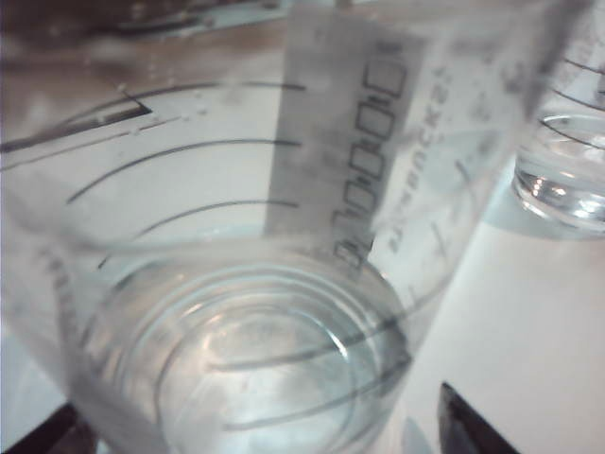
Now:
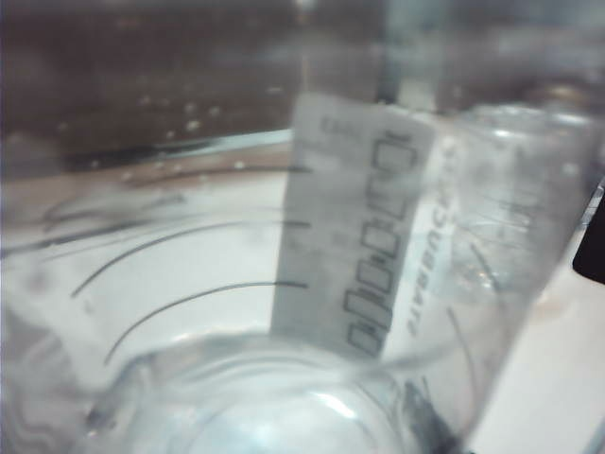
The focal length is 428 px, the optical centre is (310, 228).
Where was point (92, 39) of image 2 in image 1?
out of view
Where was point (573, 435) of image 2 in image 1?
out of view
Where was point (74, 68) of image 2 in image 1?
out of view
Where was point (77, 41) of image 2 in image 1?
out of view
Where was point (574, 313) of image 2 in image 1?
out of view
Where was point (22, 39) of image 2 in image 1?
out of view
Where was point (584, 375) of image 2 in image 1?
out of view
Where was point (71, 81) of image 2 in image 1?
out of view
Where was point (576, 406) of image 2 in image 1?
out of view
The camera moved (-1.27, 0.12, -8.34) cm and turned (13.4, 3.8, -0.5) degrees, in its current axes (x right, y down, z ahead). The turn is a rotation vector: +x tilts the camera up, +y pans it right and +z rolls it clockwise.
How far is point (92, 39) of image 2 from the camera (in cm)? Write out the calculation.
Same point in image 1: out of view, so can't triangulate
Depth by eye ≈ 37.0 cm
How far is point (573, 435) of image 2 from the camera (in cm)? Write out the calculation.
Same point in image 1: out of view, so can't triangulate
Depth by eye ≈ 18.6 cm
